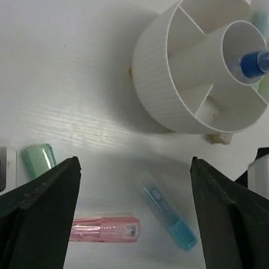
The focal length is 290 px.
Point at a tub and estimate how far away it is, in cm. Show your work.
Pixel: (163, 82)
Edges: (138, 95), (264, 41)
Apparent size = √((264 − 138)² + (95 − 41)²) = 137 px
Actual size ≈ 13.9 cm
Distance from the camera = focal length × actual size ÷ apparent size = 290 × 13.9 ÷ 137 = 29.4 cm
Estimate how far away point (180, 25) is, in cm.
27.9
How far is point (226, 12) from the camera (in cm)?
31.8
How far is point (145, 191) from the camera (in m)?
0.344
